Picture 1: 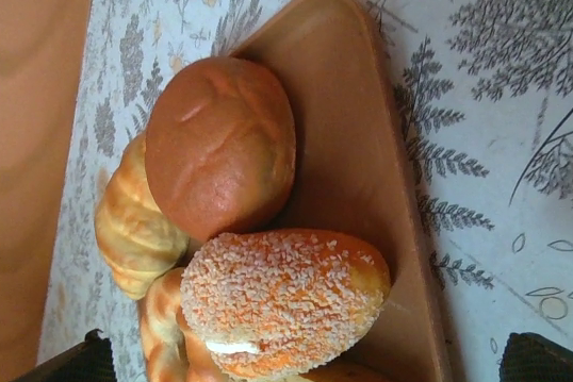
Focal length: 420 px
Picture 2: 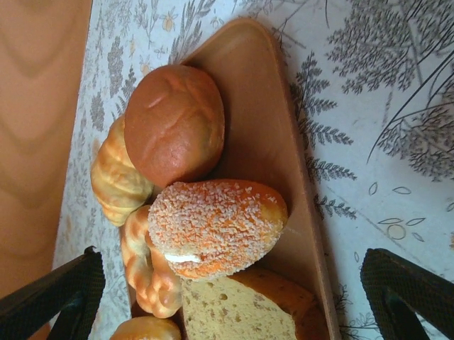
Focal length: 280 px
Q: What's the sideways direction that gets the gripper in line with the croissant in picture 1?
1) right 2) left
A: 2
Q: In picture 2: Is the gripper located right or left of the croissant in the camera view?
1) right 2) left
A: 1
